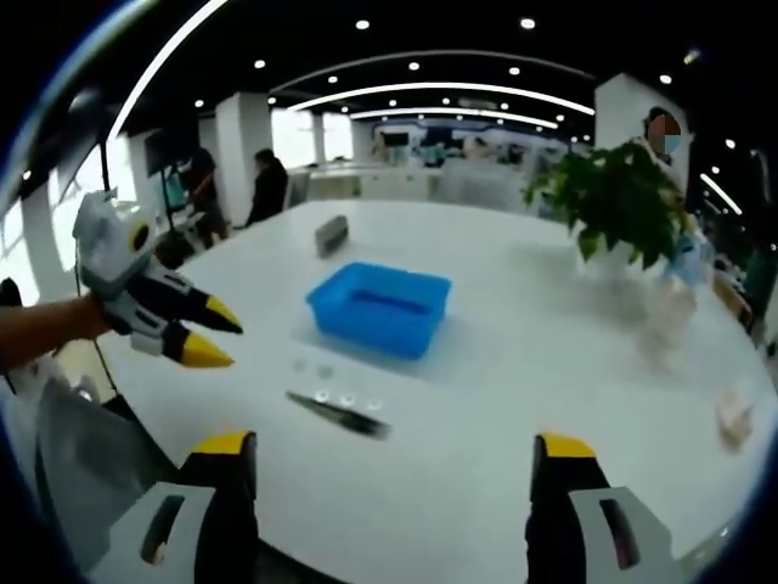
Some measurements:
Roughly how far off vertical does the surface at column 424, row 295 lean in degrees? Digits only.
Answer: 11
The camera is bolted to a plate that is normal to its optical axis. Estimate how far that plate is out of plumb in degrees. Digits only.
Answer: 32
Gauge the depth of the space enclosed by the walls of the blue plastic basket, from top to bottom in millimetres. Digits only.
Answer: 50
